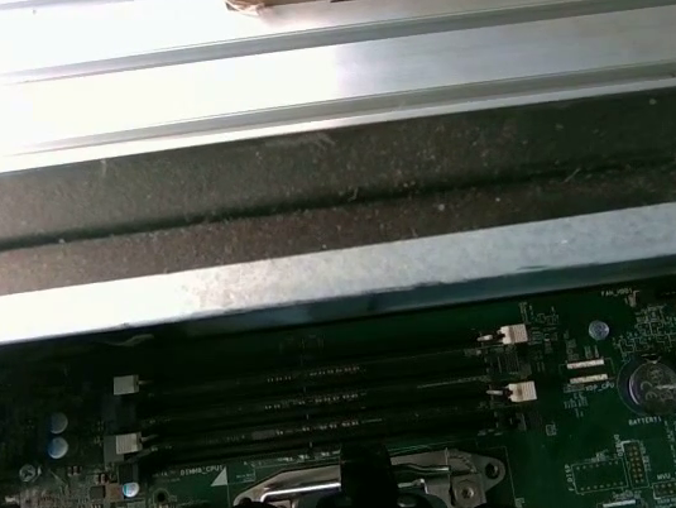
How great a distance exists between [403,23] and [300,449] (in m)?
0.20

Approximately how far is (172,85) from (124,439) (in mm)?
163

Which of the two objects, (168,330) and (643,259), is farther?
(168,330)

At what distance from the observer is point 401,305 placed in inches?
7.61

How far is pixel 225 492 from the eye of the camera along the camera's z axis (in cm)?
18.5

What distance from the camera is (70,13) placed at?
0.830ft

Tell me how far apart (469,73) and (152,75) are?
0.15 m

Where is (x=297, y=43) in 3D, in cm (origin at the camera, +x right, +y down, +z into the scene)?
(-2.0, -10.3, 24.6)

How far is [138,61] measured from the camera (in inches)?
9.69

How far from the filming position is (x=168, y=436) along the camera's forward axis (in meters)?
0.19

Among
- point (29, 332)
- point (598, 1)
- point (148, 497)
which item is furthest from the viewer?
point (598, 1)

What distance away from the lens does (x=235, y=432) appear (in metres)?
0.19

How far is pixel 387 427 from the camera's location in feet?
0.62

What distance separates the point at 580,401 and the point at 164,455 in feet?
0.53

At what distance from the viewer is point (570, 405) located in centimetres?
19.2

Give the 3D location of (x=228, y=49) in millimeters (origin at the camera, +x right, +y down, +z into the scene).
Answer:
(-54, -100, 246)

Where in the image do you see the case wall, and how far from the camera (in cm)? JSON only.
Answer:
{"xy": [336, 276], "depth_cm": 5.3}

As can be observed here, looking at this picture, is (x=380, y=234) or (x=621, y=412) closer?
(x=380, y=234)
